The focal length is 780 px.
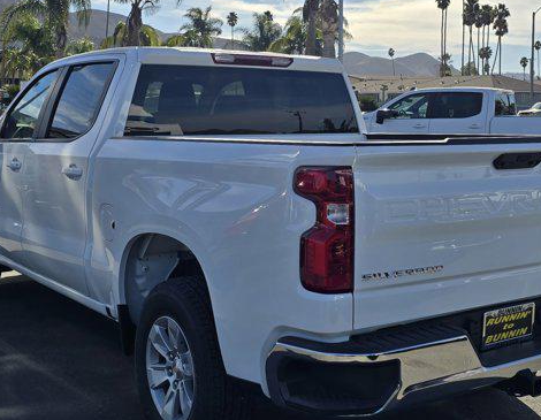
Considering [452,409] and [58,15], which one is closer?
[452,409]

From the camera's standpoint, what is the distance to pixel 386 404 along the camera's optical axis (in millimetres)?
2987

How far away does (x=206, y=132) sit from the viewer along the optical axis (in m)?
4.87

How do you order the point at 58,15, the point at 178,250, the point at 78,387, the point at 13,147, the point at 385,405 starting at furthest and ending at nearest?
the point at 58,15 > the point at 13,147 > the point at 78,387 > the point at 178,250 > the point at 385,405

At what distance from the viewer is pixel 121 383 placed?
15.7 feet

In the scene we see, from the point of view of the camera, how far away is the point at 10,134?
5933 mm

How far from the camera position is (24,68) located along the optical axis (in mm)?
49808

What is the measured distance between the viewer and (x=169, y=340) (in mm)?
3829

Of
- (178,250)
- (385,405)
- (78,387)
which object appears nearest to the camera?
(385,405)

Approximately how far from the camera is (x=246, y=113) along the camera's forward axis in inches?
198

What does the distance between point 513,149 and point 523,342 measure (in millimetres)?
895

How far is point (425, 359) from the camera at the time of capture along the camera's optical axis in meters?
3.03

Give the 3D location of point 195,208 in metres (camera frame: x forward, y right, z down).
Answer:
(3.53, -0.34, -0.01)

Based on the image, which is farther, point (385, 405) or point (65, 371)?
point (65, 371)

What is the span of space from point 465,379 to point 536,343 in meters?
0.62

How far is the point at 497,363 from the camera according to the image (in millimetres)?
3347

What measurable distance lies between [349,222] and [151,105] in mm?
2151

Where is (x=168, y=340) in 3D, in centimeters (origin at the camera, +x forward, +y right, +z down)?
(384, -50, 63)

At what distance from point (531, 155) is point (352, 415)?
1418mm

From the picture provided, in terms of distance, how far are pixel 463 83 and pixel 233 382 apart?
2640 inches

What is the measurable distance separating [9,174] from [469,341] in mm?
3762

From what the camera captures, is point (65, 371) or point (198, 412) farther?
point (65, 371)

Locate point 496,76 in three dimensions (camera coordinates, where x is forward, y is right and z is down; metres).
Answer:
(72.53, 21.10, -12.46)
